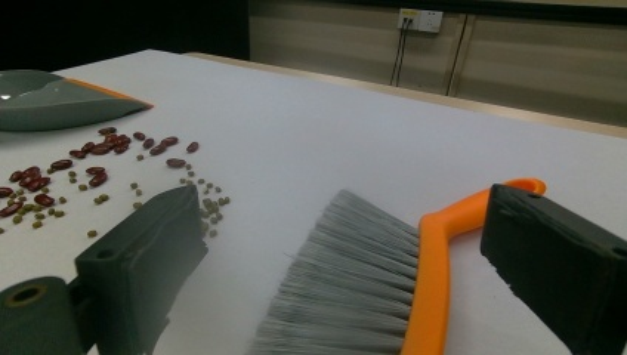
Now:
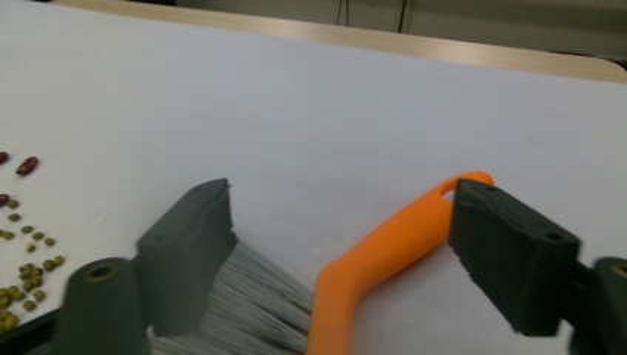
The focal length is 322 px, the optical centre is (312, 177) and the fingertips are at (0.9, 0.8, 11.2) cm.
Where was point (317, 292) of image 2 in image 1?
[419, 226]
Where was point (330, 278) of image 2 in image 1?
[429, 221]
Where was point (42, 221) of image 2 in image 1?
[209, 177]
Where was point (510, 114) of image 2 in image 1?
[559, 153]
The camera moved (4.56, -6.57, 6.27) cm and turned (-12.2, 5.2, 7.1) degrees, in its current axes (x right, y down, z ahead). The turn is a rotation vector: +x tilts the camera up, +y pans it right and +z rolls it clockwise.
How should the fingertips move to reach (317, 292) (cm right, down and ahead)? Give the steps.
In image 1: (419, 226)
Lens distortion: small
With the camera's turn undone = (419, 226) rotated by (12.2, -5.2, -7.1) degrees = (388, 145)
Disparity in y = 145 - 292 = -147 px
Pixels from centre = 145 - 177 = -32 px
Depth = (focal length * move down - pixels from centre * move ahead) / disparity = (322 * (-6.57) - (-32) * 6.27) / (-147) = (-2115.54 - (-200.64)) / (-147) = -1914.9 / (-147) = 13.0 cm
Right of the camera = (x - centre x) * depth / focal length = (317 - 312) * 13.0 / 322 = 0.2 cm
Down from the camera = (y - centre y) * depth / focal length = (292 - 177) * 13.0 / 322 = 4.6 cm
Offset = (right, down, depth) - fingertips = (0.2, 4.6, 13.0) - (0.9, 0.8, 11.2) = (-0.7, 3.8, 1.8) cm
Would closing now pinch that exact spot? no
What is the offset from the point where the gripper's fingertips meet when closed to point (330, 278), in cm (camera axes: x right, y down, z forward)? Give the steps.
In image 1: (429, 221)
Lens distortion: small
With the camera's turn undone = (429, 221) rotated by (12.2, -5.2, -7.1) degrees = (397, 139)
Disparity in y = 139 - 278 = -139 px
Pixels from centre = 139 - 177 = -38 px
Depth = (focal length * move down - pixels from centre * move ahead) / disparity = (322 * (-6.57) - (-38) * 6.27) / (-139) = (-2115.54 - (-238.26)) / (-139) = -1877.28 / (-139) = 13.5 cm
Right of the camera = (x - centre x) * depth / focal length = (330 - 312) * 13.5 / 322 = 0.8 cm
Down from the camera = (y - centre y) * depth / focal length = (278 - 177) * 13.5 / 322 = 4.2 cm
Offset = (right, down, depth) - fingertips = (0.8, 4.2, 13.5) - (0.9, 0.8, 11.2) = (-0.1, 3.4, 2.3) cm
Would closing now pinch that exact spot? no
